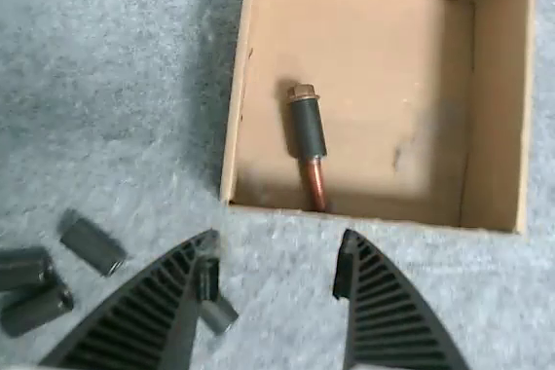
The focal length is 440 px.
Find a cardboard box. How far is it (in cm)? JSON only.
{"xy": [380, 122], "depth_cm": 27.2}
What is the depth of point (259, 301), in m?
0.26
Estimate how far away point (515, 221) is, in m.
0.22
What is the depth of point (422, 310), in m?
0.09
